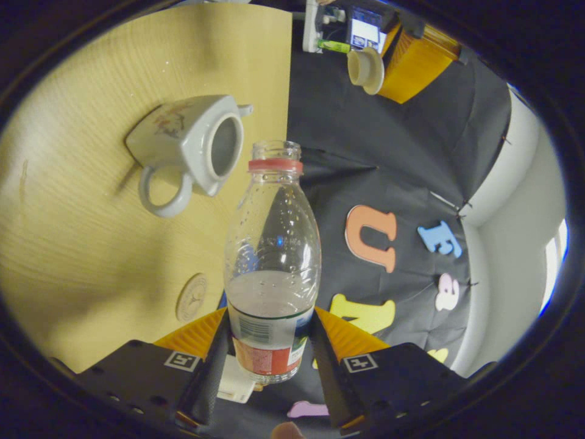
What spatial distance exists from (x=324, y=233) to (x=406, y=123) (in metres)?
0.874

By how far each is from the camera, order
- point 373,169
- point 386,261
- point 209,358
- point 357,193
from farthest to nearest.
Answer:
point 373,169, point 357,193, point 386,261, point 209,358

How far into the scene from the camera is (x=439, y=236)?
102.7 cm

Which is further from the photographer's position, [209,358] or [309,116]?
[309,116]

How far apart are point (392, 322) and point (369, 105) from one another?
1.203 m

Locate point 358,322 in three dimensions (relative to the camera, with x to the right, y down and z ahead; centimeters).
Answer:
(27.0, 45.4, 64.3)

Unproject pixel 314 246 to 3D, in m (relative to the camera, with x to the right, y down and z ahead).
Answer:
(0.012, 0.016, 0.104)

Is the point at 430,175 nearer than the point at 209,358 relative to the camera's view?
No

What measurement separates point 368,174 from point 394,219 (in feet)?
1.149

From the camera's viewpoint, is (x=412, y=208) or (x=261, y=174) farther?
(x=412, y=208)

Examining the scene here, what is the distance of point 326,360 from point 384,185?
4.016ft

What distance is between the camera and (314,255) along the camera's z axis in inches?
4.08

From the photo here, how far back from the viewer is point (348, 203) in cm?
95.8

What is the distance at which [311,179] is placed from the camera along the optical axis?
1.001 metres

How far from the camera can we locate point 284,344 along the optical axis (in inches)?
3.90

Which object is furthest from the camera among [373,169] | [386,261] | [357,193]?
[373,169]

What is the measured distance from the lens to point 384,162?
1.109m

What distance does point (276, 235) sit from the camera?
9.5 cm

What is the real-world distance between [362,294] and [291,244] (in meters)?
0.764

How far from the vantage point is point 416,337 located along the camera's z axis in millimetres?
630

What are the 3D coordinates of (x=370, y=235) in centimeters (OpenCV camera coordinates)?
(37.7, 8.2, 89.2)

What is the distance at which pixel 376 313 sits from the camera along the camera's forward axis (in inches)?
26.64

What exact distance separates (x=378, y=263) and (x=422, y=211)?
0.631 m
